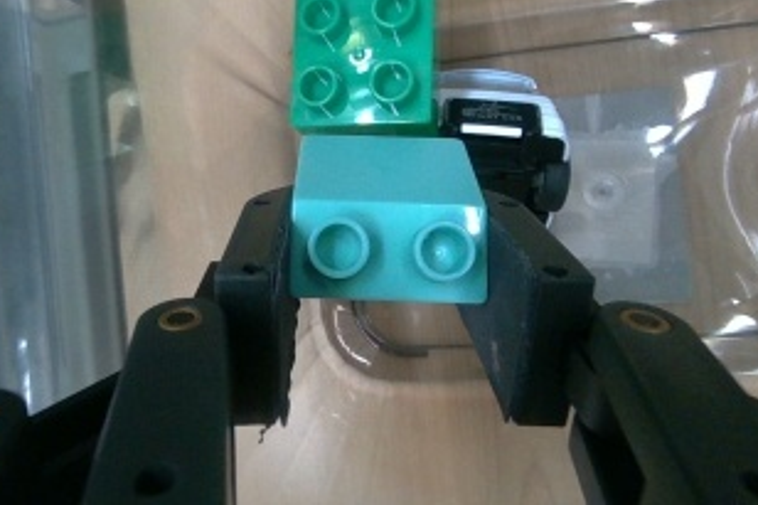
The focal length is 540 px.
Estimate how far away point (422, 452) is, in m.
0.19
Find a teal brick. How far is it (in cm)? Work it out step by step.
Location: (387, 203)
Opposite edges: (294, 219), (486, 219)
Size in pixels = 486 - 294 = 192 px
Physical size ~ 3.3 cm
Depth = focal length * physical size / size in pixels = 540 * 3.3 / 192 = 9.3 cm
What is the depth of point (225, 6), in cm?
19.7
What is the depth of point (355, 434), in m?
0.19
